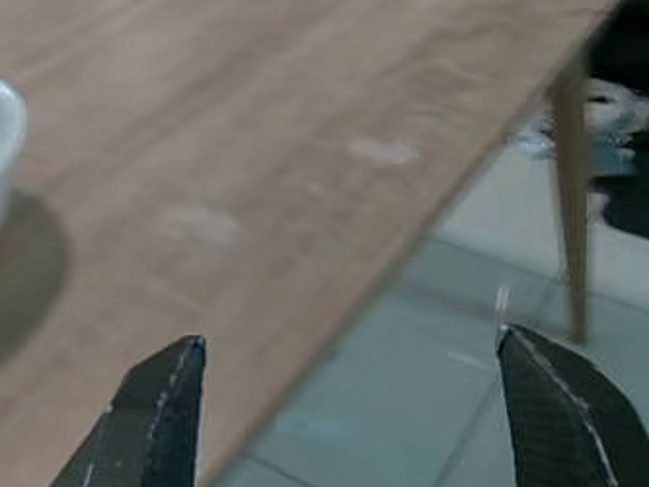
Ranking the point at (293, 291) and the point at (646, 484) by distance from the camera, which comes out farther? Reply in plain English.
Between the point at (646, 484) and the point at (293, 291), the one that lies farther from the camera is the point at (293, 291).
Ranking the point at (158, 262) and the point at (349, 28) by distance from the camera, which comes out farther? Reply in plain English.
Between the point at (349, 28) and the point at (158, 262), the one that lies farther from the camera is the point at (349, 28).
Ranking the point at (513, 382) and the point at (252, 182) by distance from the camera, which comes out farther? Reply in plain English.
Between the point at (252, 182) and the point at (513, 382), the one that lies farther from the camera is the point at (252, 182).
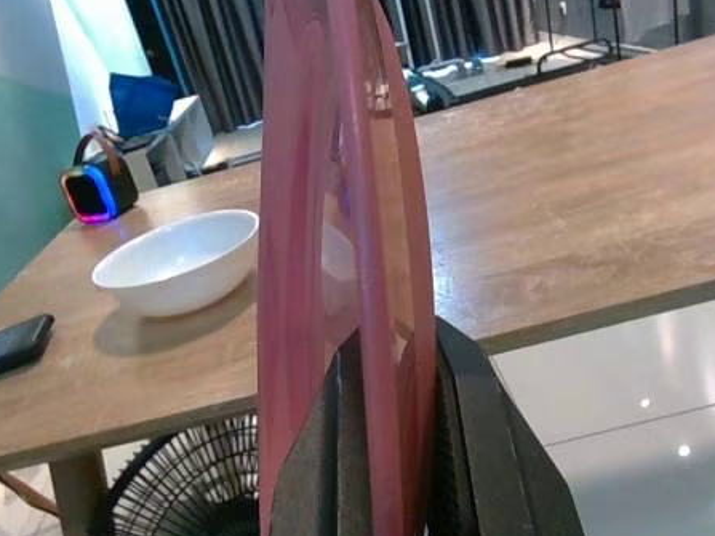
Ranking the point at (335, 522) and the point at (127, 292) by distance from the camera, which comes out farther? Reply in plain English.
Between the point at (127, 292) and the point at (335, 522), the one that lies farther from the camera is the point at (127, 292).
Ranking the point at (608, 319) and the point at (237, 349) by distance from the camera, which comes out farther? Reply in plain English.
Between the point at (237, 349) and the point at (608, 319), the one that lies farther from the camera is the point at (237, 349).
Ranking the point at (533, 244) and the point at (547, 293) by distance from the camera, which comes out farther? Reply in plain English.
Between the point at (547, 293) and the point at (533, 244), the one that lies farther from the camera is the point at (533, 244).
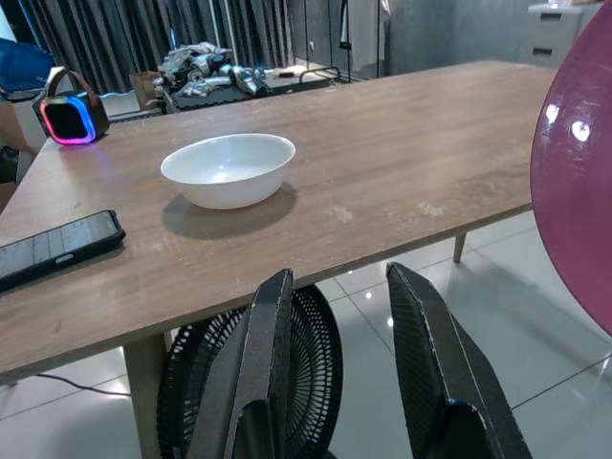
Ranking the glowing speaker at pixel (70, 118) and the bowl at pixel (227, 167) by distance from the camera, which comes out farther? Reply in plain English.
Between the bowl at pixel (227, 167) and the glowing speaker at pixel (70, 118), the one that lies farther from the camera is the glowing speaker.
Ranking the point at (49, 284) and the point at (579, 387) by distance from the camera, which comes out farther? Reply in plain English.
Between the point at (579, 387) and the point at (49, 284), the one that lies farther from the camera is the point at (579, 387).
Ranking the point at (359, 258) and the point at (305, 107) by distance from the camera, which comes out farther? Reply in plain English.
Between the point at (305, 107) and the point at (359, 258), the one that lies farther from the camera is the point at (305, 107).
